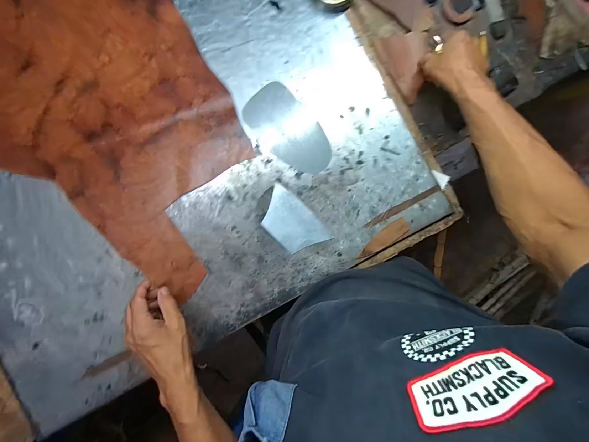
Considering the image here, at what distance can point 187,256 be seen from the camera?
17.99 inches

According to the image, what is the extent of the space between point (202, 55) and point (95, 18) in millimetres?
173

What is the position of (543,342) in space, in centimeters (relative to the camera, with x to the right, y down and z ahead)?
(16.5, 8.0, 18.5)

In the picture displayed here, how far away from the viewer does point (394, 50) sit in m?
0.490

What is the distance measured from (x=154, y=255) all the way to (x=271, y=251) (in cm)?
19.2

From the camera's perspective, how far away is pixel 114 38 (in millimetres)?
444

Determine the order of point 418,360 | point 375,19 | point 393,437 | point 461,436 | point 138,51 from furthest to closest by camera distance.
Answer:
point 375,19, point 138,51, point 418,360, point 393,437, point 461,436

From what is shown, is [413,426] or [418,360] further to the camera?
[418,360]

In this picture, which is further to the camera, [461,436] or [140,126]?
[140,126]

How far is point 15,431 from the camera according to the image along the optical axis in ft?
1.502

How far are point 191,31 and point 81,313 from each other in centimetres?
48.9

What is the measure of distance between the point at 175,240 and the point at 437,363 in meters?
0.400

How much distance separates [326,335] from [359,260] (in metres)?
0.177

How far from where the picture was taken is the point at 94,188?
0.449 m

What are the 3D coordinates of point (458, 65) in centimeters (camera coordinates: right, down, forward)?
(23.6, -22.3, 40.3)

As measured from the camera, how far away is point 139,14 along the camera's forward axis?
45.1 centimetres

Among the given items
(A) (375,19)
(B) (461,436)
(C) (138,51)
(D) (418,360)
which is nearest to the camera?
(B) (461,436)

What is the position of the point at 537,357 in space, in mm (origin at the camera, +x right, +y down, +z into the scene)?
(156, 88, 180)

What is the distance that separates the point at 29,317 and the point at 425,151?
703mm

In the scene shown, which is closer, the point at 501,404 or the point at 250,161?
the point at 501,404

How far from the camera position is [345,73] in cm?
47.1

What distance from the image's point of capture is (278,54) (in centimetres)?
47.0

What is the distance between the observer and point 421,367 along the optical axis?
0.216 metres
